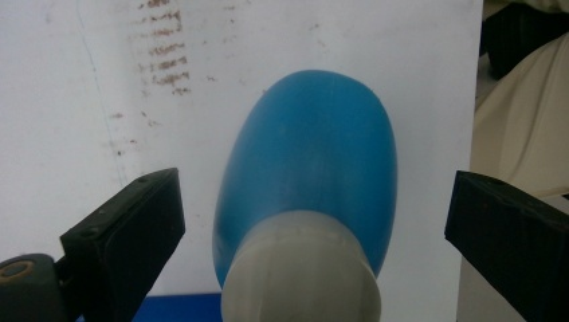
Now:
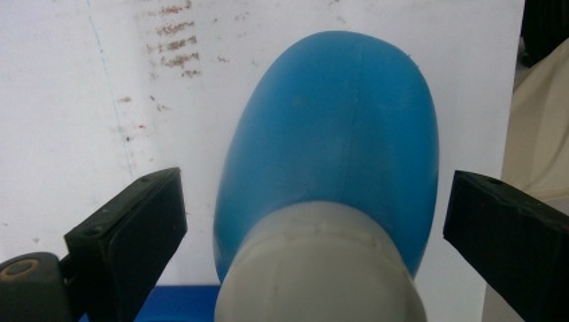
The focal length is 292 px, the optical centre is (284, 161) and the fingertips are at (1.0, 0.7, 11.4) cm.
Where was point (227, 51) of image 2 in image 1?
[216, 71]
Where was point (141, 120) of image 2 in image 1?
[133, 135]
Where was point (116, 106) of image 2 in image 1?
[107, 122]
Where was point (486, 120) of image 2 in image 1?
[454, 131]
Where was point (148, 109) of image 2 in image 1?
[139, 124]
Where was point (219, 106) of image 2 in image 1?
[208, 122]
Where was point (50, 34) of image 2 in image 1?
[43, 53]
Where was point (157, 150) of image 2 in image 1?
[148, 164]
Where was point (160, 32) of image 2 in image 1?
[152, 53]
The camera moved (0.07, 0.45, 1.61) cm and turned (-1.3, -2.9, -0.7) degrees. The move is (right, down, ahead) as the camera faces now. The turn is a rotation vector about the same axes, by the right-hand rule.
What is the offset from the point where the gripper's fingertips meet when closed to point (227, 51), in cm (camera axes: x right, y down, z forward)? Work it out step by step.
Same point in image 1: (216, 71)
Lens distortion: small
Corrected for the turn = (216, 71) rotated by (1.3, 2.9, 0.7) degrees = (232, 64)
Parallax in y = 64 - 51 = 13 px
Pixels from centre = 64 - 161 = -97 px
Depth = (focal length * move down - pixels from centre * move ahead) / parallax = (292 * 0.45 - (-97) * 1.61) / 13 = (131.4 - (-156.17)) / 13 = 287.57 / 13 = 22.1 cm
Right of the camera = (x - centre x) * depth / focal length = (227 - 284) * 22.1 / 292 = -4.3 cm
Down from the camera = (y - centre y) * depth / focal length = (51 - 161) * 22.1 / 292 = -8.3 cm
Offset = (right, down, depth) - fingertips = (-4.3, -8.3, 22.1) - (1.0, 0.7, 11.4) = (-5.3, -9.0, 10.7) cm
Would closing now pinch that exact spot? no
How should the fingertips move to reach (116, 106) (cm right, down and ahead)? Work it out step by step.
Same point in image 1: (107, 122)
Lens distortion: small
Corrected for the turn = (107, 122) rotated by (1.3, 2.9, 0.7) degrees = (127, 114)
Parallax in x = 127 - 116 = 11 px
Pixels from centre = 127 - 284 = -157 px
Depth = (focal length * move right - pixels from centre * move ahead) / parallax = (292 * 0.07 - (-157) * 1.61) / 11 = (20.44 - (-252.77)) / 11 = 273.21 / 11 = 24.8 cm
Right of the camera: about -14.5 cm
Down from the camera: about -4.7 cm
Offset = (right, down, depth) - fingertips = (-14.5, -4.7, 24.8) - (1.0, 0.7, 11.4) = (-15.5, -5.4, 13.4) cm
Would closing now pinch that exact spot? no
